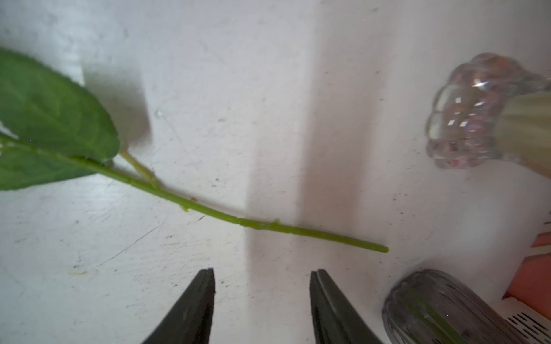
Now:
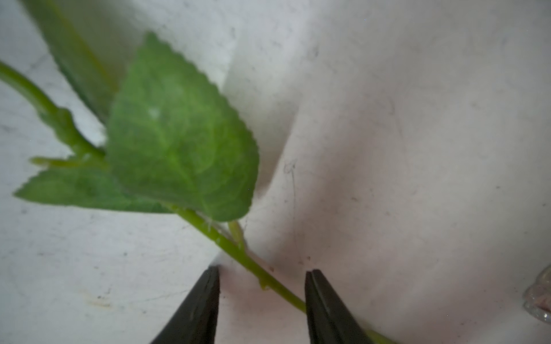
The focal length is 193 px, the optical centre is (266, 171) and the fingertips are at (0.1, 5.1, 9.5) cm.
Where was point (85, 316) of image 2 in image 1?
[72, 288]
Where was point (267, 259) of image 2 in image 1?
[185, 191]
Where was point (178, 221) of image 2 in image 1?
[101, 181]
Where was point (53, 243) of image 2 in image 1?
[22, 229]
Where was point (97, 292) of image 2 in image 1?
[71, 263]
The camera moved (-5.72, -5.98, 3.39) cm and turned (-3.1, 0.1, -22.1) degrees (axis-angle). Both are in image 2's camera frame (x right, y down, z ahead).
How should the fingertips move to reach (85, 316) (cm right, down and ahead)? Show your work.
Match in image 1: (72, 288)
Lens distortion: small
Corrected for the turn = (72, 288) rotated by (3.1, -0.1, 22.1) degrees = (48, 196)
Disparity in y = 196 - 316 = -120 px
Pixels from centre = 196 - 171 = 25 px
Depth = (focal length · move down - pixels from centre · move ahead) / disparity = (193 · (-5.98) - 25 · 3.39) / (-120) = (-1154.14 - 84.75) / (-120) = -1238.89 / (-120) = 10.3 cm
Right of the camera ≈ -9.7 cm
Down from the camera ≈ 7.3 cm
From the fingertips = (right, down, depth) - fingertips = (-9.7, 7.3, 10.3) - (0.1, 5.1, 9.5) = (-9.8, 2.2, 0.8) cm
If I closed now, would that point be between the fingertips? no
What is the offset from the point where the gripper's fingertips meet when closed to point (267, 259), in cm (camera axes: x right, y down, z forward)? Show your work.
Match in image 1: (185, 191)
Lens distortion: small
Corrected for the turn = (185, 191) rotated by (3.1, -0.1, 22.1) degrees = (185, 149)
Disparity in y = 149 - 259 = -110 px
Pixels from centre = 149 - 171 = -22 px
Depth = (focal length · move down - pixels from centre · move ahead) / disparity = (193 · (-5.98) - (-22) · 3.39) / (-110) = (-1154.14 - (-74.58)) / (-110) = -1079.56 / (-110) = 9.8 cm
Right of the camera ≈ 0.0 cm
Down from the camera ≈ 4.2 cm
From the fingertips = (right, down, depth) - fingertips = (0.0, 4.2, 9.8) - (0.1, 5.1, 9.5) = (-0.1, -0.9, 0.3) cm
If I closed now, would that point be between the fingertips? maybe
